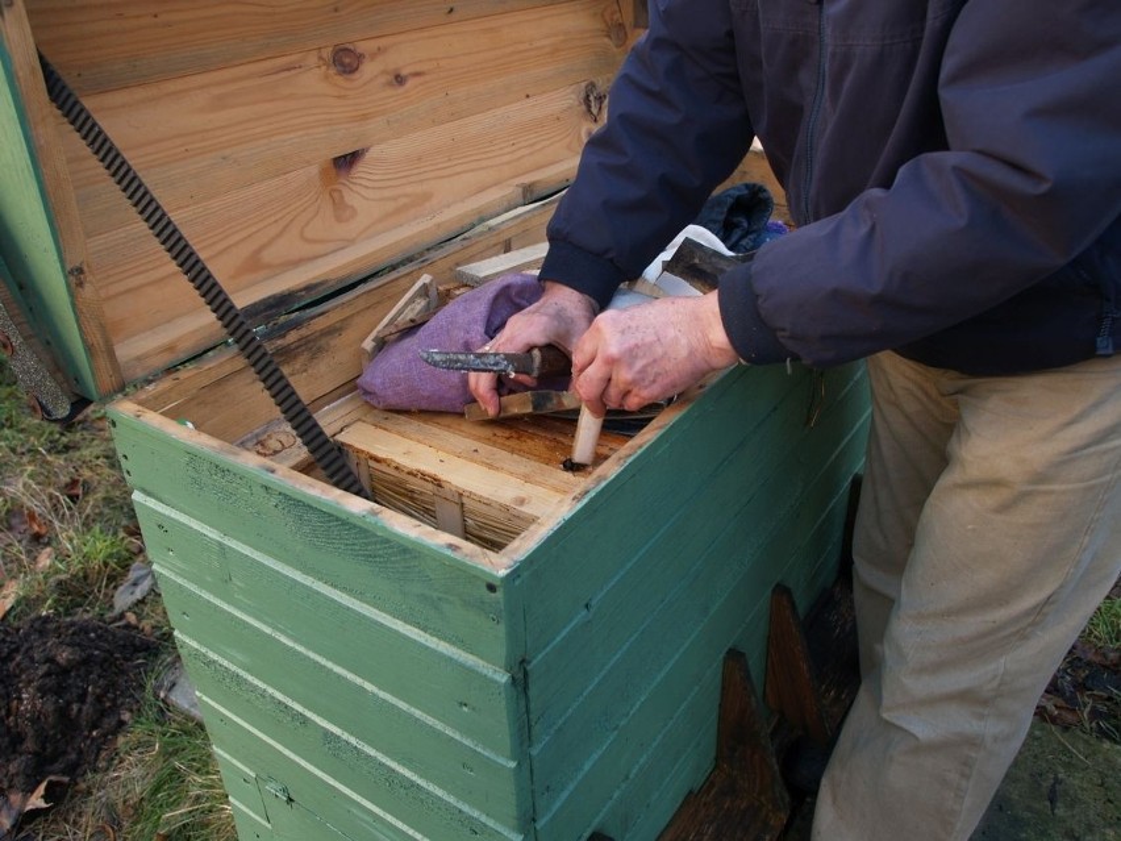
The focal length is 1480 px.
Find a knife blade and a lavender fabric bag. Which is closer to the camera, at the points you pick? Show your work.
Knife blade: pixel (501, 361), depth ≈ 155.1 cm
Lavender fabric bag: pixel (444, 334), depth ≈ 175.2 cm
Depths: 155.1 < 175.2
Closer to the camera: knife blade
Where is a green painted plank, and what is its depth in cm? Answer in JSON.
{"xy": [319, 536], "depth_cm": 137.5}
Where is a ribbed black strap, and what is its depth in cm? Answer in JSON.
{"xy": [201, 282], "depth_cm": 151.2}
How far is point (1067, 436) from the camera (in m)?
1.54
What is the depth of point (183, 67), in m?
1.64
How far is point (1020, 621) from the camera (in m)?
1.62
